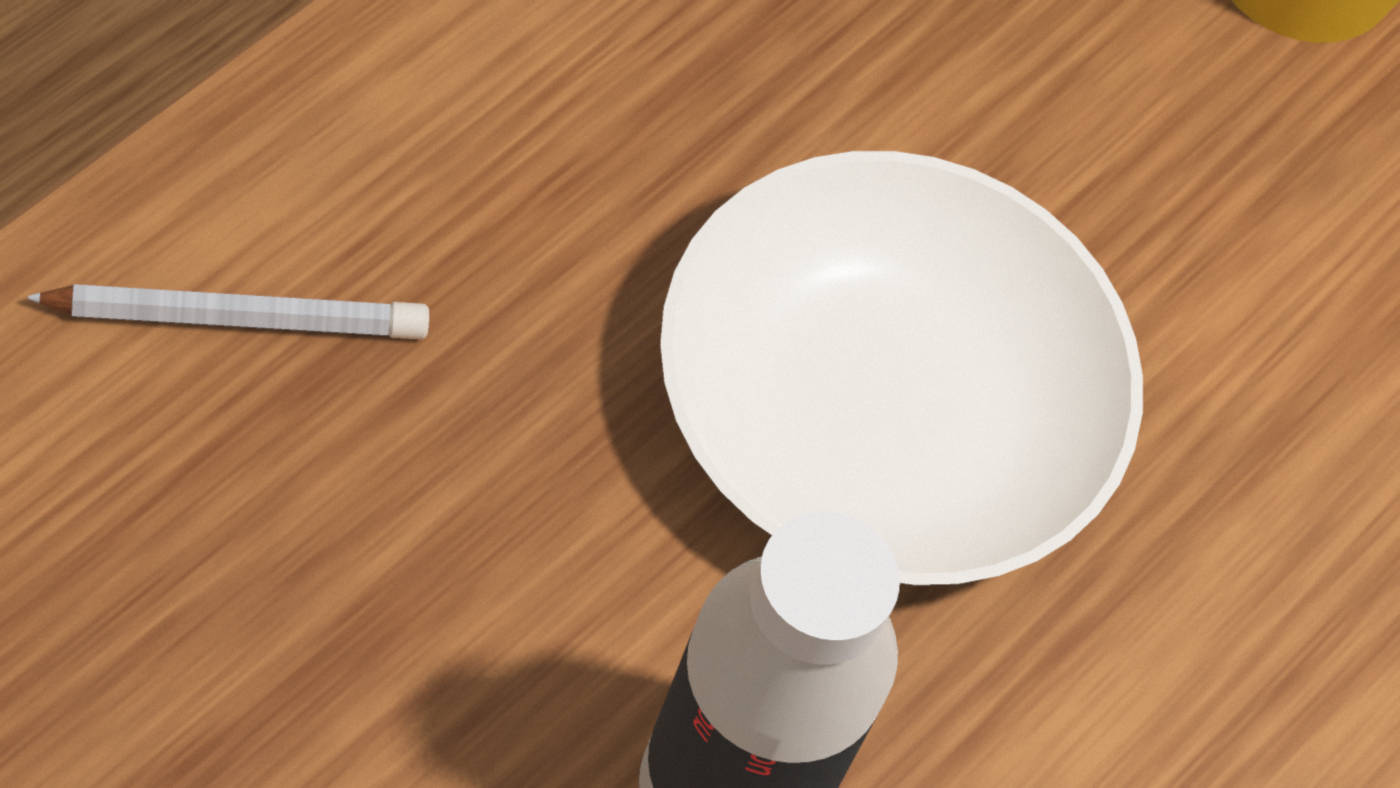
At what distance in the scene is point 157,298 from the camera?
2.808ft

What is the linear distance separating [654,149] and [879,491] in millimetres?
115

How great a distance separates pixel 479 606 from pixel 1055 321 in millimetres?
171

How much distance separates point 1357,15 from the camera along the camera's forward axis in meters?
0.949

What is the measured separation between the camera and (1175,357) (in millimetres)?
907

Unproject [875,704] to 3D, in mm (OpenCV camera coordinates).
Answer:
(39, 68, 748)

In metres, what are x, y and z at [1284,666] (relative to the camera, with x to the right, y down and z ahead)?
(0.149, 0.070, 0.869)

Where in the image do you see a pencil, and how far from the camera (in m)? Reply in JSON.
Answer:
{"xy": [239, 310], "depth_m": 0.858}

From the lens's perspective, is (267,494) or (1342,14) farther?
(1342,14)

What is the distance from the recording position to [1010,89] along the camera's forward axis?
939 millimetres

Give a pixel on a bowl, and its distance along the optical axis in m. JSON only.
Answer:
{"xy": [904, 361], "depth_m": 0.888}

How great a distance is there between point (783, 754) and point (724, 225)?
17.5 centimetres

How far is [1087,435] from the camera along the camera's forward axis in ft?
2.866

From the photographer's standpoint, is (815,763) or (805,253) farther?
(805,253)

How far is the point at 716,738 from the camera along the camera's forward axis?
758 mm

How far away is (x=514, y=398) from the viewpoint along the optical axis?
34.20 inches

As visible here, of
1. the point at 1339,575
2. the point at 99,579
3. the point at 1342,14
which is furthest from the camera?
the point at 1342,14

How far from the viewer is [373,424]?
33.81 inches

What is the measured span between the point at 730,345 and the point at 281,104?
136 mm
